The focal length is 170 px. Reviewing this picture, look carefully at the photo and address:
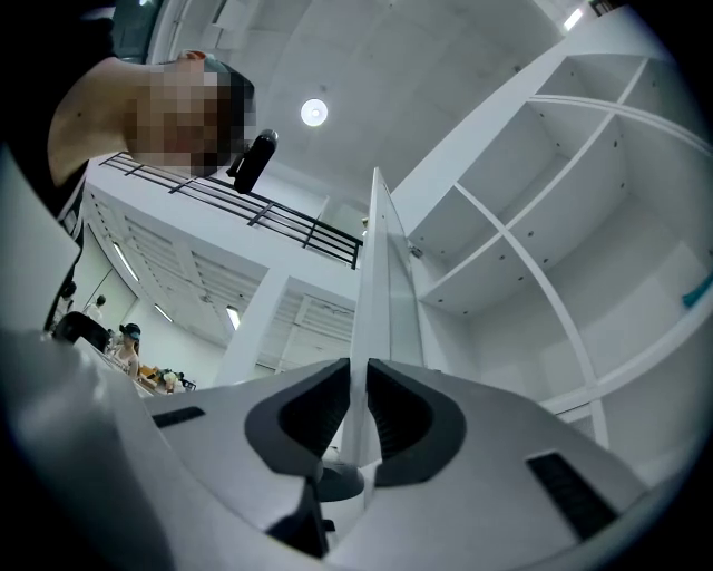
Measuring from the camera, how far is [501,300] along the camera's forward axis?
41.1cm

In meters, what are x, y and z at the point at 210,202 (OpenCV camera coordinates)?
(-2.214, -1.182, 1.888)

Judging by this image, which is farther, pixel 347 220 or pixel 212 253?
pixel 347 220

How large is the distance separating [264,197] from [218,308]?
8.544 ft

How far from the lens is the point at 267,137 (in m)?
0.165

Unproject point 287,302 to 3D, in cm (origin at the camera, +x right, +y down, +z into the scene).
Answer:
(-100.5, 30.3, 228.9)

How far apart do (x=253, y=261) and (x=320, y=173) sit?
107.55 inches

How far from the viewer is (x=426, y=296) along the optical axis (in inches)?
16.87

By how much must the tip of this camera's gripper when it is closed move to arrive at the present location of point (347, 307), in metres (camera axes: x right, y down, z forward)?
(-0.126, 0.249, 1.850)

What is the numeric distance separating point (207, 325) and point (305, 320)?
3.583m

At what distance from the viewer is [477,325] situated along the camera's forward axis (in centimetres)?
47.0

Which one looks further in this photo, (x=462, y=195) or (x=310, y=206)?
(x=310, y=206)

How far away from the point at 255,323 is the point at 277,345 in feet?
9.635

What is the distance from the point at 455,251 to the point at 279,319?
2804 millimetres

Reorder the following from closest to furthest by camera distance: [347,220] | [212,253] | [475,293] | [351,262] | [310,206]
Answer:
[475,293] < [212,253] < [351,262] < [310,206] < [347,220]

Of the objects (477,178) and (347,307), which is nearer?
(477,178)

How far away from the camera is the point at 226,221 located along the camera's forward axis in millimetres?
1674

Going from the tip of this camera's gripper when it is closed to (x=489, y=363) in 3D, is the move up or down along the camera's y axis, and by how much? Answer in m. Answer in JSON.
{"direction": "down", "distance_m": 0.181}

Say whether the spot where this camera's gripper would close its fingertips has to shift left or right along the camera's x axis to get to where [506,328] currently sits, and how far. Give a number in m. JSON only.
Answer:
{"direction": "right", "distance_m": 0.425}

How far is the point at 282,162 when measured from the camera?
3.055 m

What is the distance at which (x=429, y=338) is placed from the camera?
383 mm

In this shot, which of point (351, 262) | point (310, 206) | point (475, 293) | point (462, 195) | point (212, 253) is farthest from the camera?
point (310, 206)

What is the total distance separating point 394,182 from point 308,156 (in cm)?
192.9

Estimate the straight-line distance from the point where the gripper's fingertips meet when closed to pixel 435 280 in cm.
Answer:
55.0

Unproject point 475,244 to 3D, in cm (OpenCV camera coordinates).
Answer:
(46.5, -14.6, 58.3)

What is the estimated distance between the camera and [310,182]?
3.424 m

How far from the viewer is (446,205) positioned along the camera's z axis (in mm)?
534
